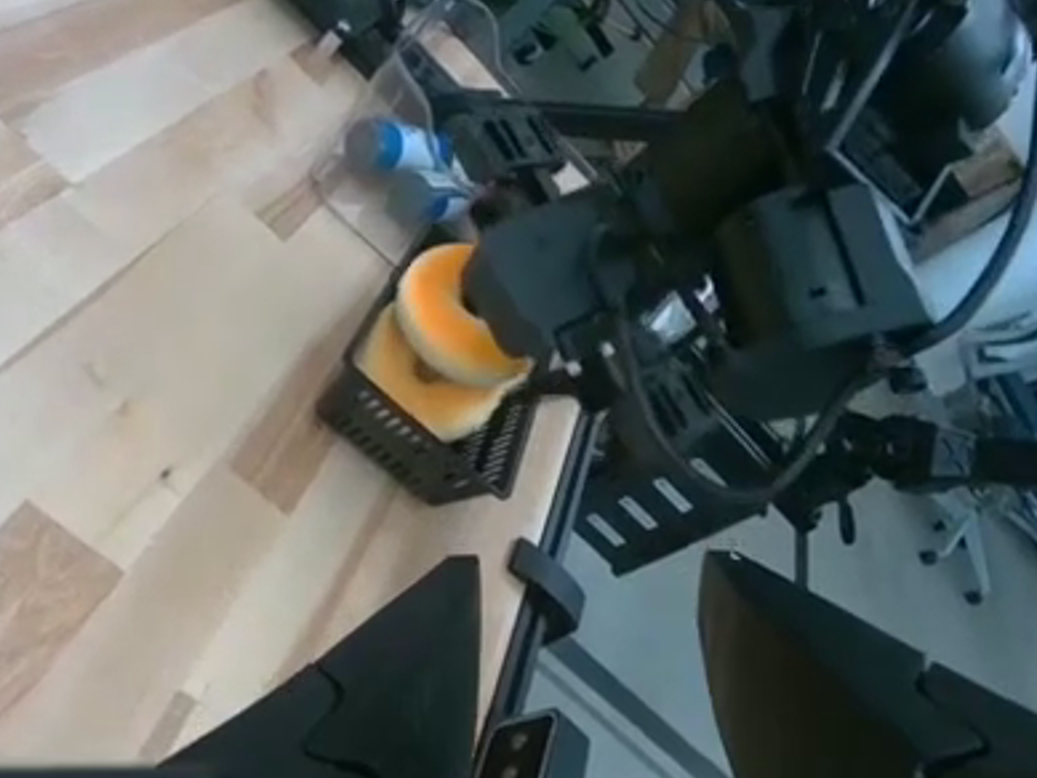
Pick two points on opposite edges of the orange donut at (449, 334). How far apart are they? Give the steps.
Real size ≈ 7.5 cm
Opposite edges: (420, 253), (485, 388)
Size in the image = √((485 − 420)² + (388 − 253)²) = 150 px
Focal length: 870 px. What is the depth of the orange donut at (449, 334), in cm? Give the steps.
Distance = focal length × real size / size in the image = 870 × 7.5 / 150 = 43.5 cm
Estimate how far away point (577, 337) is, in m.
0.356
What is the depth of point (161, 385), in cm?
39.7
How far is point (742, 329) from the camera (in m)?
0.302
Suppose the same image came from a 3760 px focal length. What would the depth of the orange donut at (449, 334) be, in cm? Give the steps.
Distance = focal length × real size / size in the image = 3760 × 7.5 / 150 = 188.0 cm
